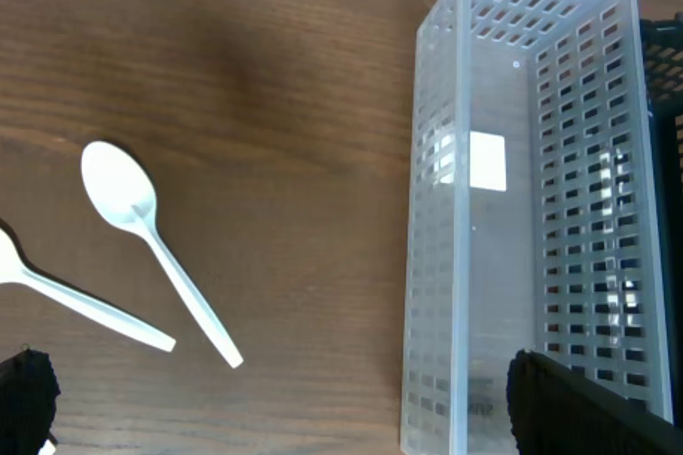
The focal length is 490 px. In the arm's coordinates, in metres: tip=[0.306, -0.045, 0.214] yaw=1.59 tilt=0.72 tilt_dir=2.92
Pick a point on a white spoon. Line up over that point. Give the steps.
White spoon: at (118, 185)
Going straight down, the gripper lands at: (200, 340)
Offset right in the image ~ -0.058 m
Offset up in the image ~ 0.097 m
Image right, in the arm's axes = (cos(yaw), sin(yaw)) = (cos(1.59), sin(1.59)) = (-0.019, 1.000)
Image up, in the arm's axes = (-sin(yaw), cos(yaw)) = (-1.000, -0.019)
Move = offset right * image right + offset up * image up = -0.058 * (-0.019, 1.000) + 0.097 * (-1.000, -0.019) = (-0.096, -0.060) m
New position = tip + move = (0.306, -0.045) + (-0.096, -0.060) = (0.210, -0.105) m
Length of the move = sqrt((-0.096)**2 + (-0.060)**2) = 0.113 m
Lined up before the move (within 0.02 m)? 0.113 >= 0.02, so no
